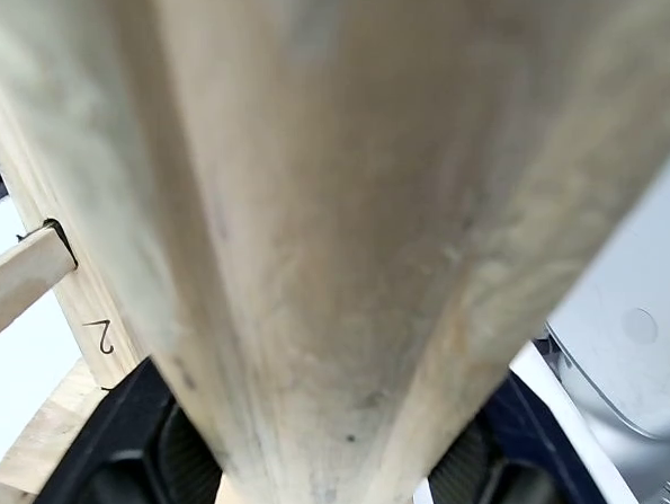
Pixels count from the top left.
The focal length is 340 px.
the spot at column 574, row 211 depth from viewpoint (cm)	4.3
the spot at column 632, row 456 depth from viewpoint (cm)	23.4
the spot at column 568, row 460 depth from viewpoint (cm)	5.1
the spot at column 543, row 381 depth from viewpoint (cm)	27.2
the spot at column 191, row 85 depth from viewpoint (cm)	3.6
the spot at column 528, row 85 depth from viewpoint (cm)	3.5
